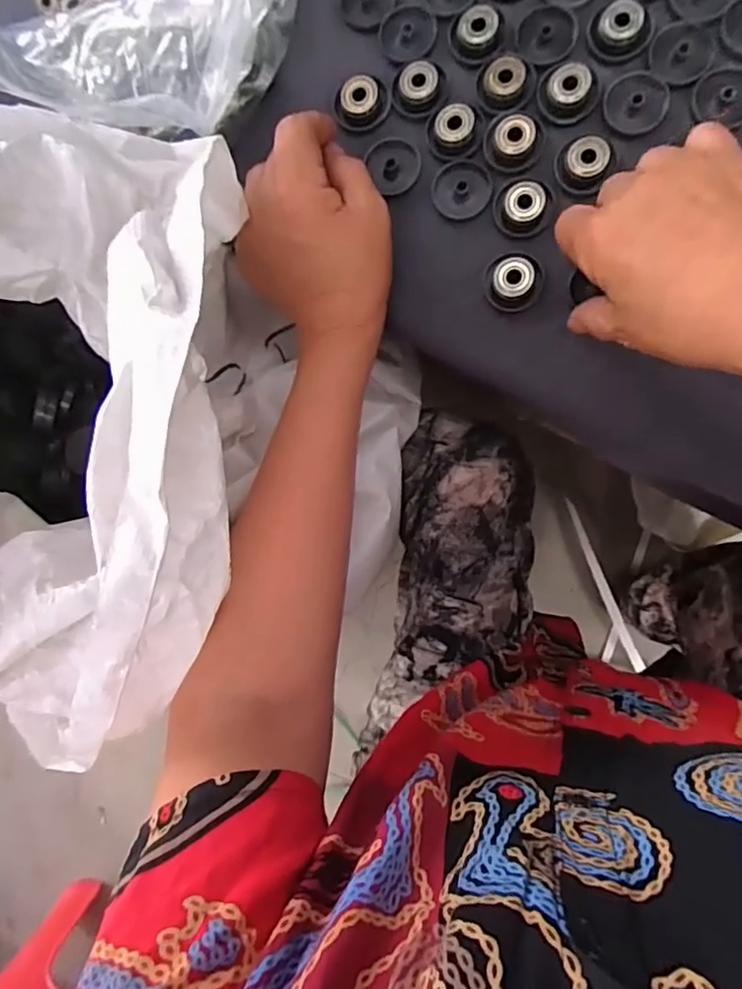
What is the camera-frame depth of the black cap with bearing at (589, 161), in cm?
32.3
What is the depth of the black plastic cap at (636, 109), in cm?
32.3
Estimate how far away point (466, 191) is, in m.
0.33
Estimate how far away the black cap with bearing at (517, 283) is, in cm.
32.8
